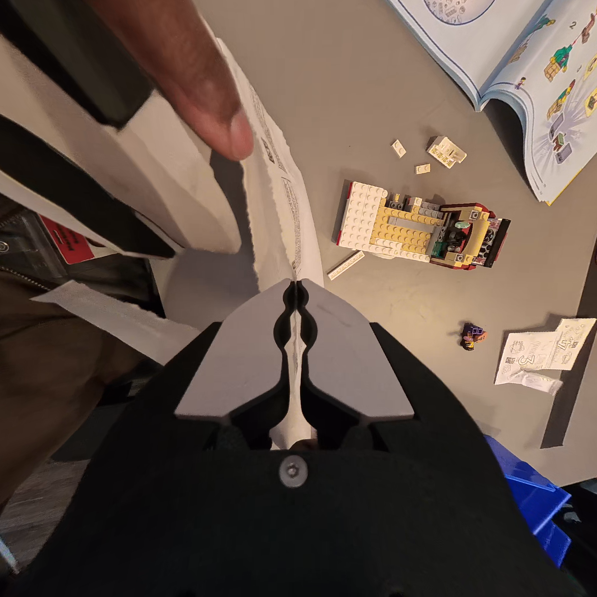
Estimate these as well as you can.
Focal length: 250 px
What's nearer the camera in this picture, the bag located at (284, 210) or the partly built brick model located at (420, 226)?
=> bag
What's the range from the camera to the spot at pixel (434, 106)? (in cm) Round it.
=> 26
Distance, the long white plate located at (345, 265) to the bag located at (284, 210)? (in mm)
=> 172
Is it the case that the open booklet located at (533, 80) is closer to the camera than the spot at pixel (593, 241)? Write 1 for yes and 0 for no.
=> 1
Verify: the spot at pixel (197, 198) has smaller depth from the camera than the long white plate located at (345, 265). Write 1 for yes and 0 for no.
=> 1
